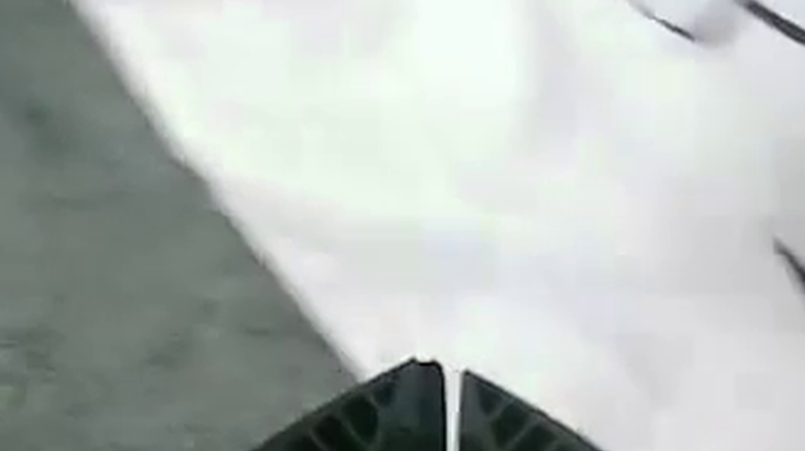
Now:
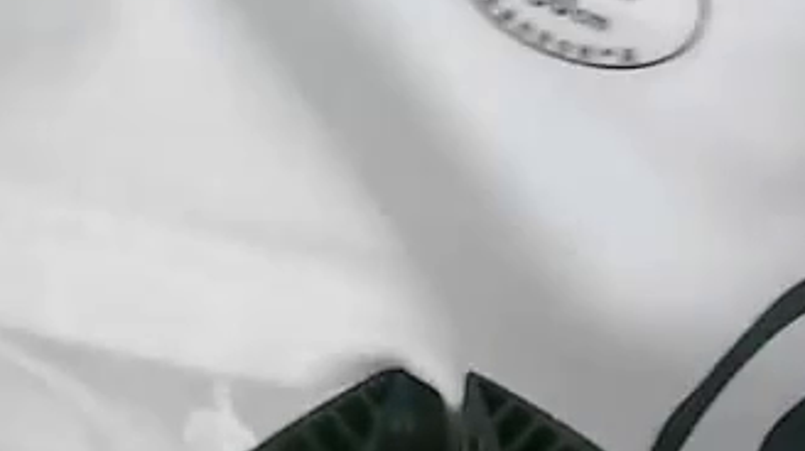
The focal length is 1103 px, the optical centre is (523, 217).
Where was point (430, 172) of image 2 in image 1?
out of view
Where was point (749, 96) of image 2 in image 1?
out of view
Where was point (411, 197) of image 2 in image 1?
out of view
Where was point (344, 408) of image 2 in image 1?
on the gripper
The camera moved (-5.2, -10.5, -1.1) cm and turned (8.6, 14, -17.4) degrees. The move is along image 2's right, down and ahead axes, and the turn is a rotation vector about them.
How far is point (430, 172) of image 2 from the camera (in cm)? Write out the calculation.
In image 1: out of view, so can't triangulate
Depth ≈ 15.3 cm
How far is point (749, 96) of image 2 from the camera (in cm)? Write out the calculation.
In image 1: out of view, so can't triangulate
Depth ≈ 15.7 cm
